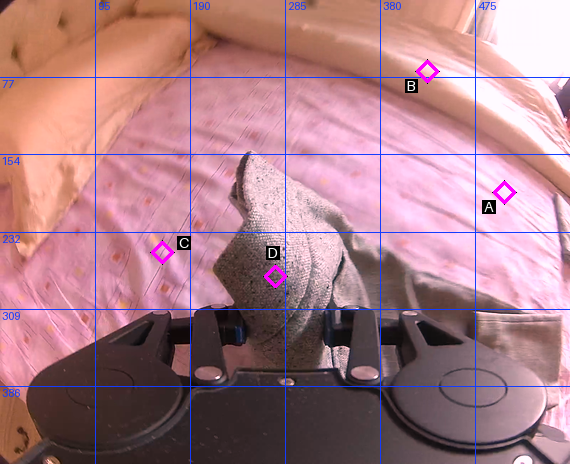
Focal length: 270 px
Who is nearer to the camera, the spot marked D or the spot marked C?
Comparing how far the spot marked D and the spot marked C are from the camera, the nearer is the spot marked D.
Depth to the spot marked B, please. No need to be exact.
The spot marked B has a depth from the camera of 546 mm.
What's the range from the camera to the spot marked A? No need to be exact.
The z-distance from the camera to the spot marked A is 448 mm.
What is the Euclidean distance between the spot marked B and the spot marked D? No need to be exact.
The Euclidean distance from the spot marked B to the spot marked D measures 740 mm.
